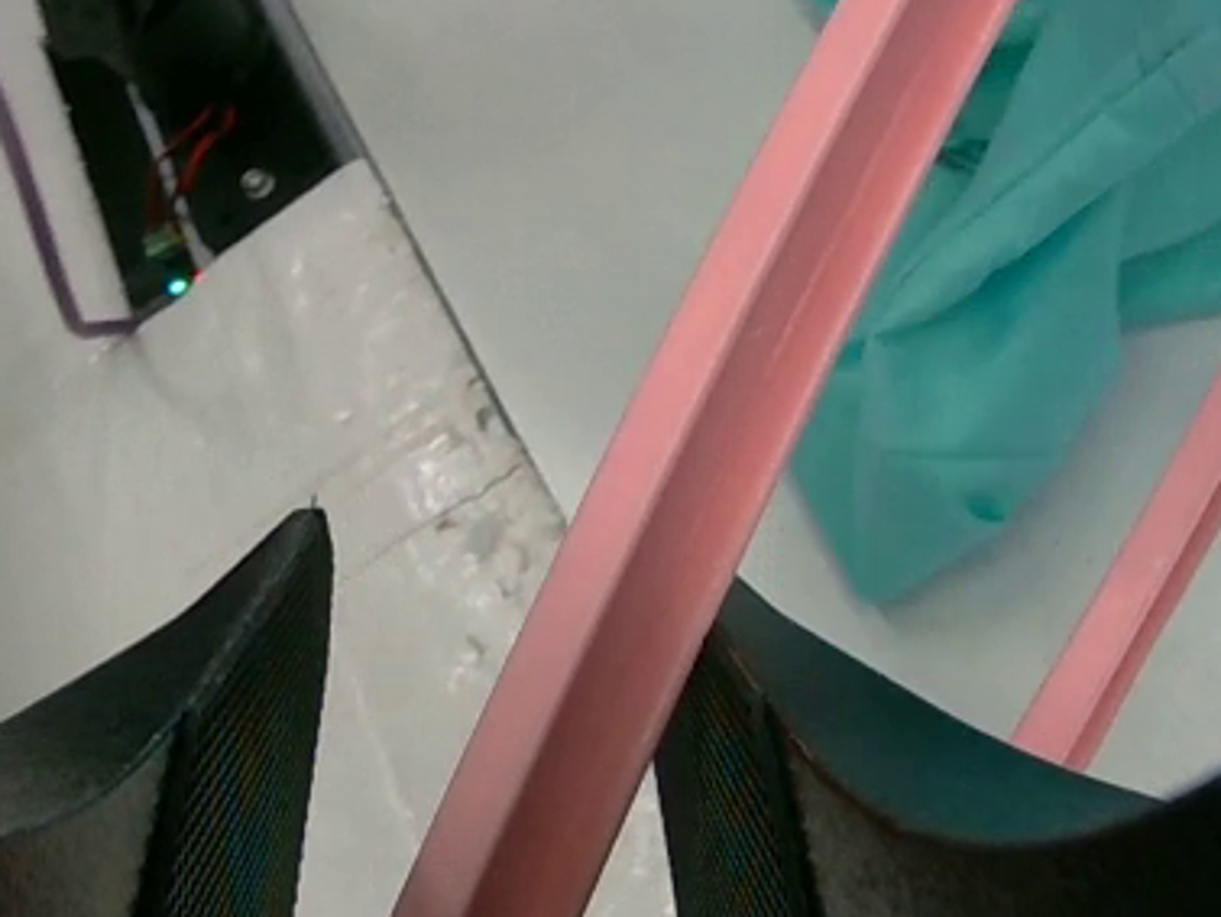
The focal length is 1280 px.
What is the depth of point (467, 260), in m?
0.512
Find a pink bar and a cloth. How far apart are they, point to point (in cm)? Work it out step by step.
Pink bar: pixel (548, 776), depth ~ 10.1 cm
Cloth: pixel (1174, 76), depth ~ 31.8 cm
Gap in the image plane ~ 19.4 cm
Depth gap = 31.8 - 10.1 = 21.7 cm
Straight-line distance = sqrt(gap in the image plane**2 + depth gap**2) = sqrt(19.4**2 + 21.7**2) = 29.1 cm
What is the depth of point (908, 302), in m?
0.347
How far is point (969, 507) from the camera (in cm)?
35.1
